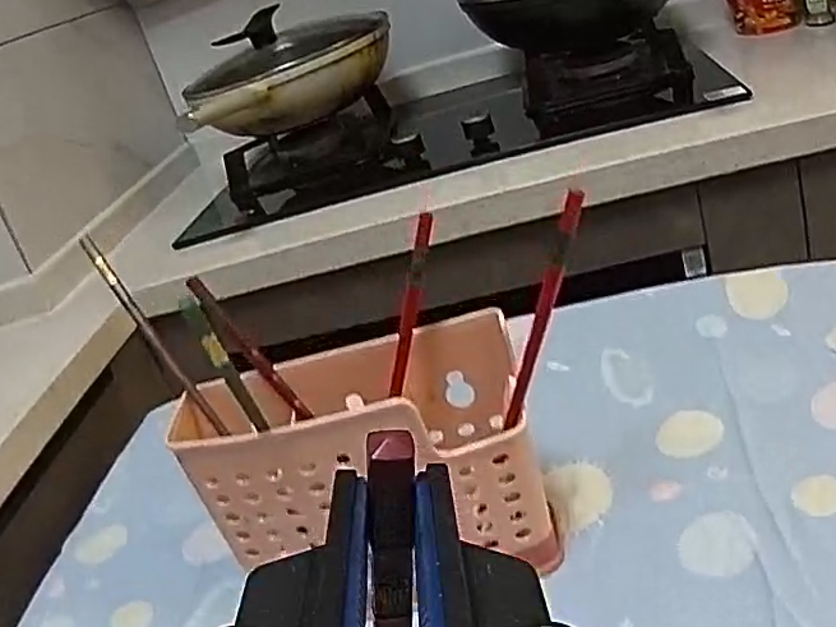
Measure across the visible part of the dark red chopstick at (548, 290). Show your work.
Real size ≈ 12.6 cm
Opposite edges: (509, 427), (578, 189)
Apparent size = √((578 − 509)² + (427 − 189)²) = 248 px
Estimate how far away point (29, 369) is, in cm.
82.0
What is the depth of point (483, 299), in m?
0.898
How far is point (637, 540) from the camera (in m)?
0.427
